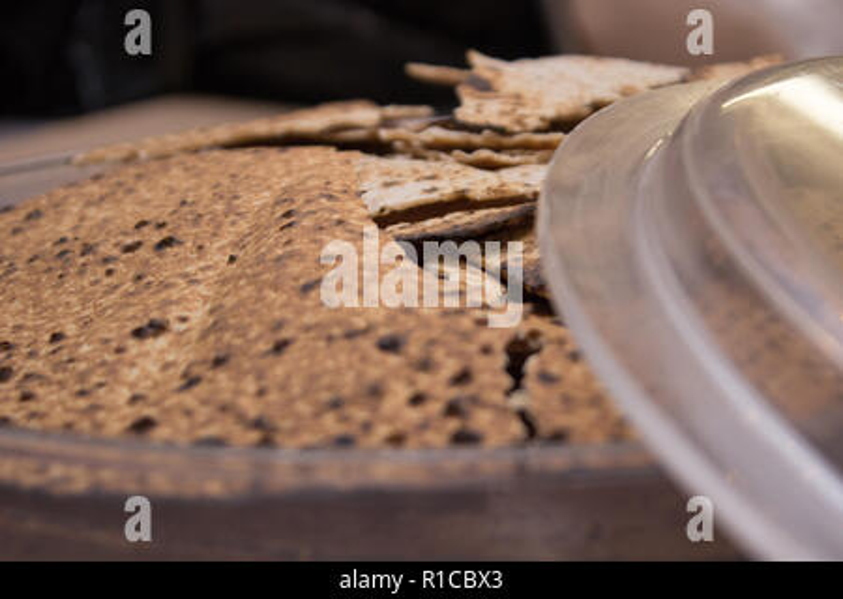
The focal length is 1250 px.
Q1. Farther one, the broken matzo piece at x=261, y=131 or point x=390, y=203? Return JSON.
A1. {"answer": "broken matzo piece at x=261, y=131"}

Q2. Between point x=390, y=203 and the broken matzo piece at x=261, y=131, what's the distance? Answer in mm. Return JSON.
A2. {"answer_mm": 115}

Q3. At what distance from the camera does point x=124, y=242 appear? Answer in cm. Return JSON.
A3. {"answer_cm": 41.1}

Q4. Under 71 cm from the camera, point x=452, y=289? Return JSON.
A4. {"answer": true}

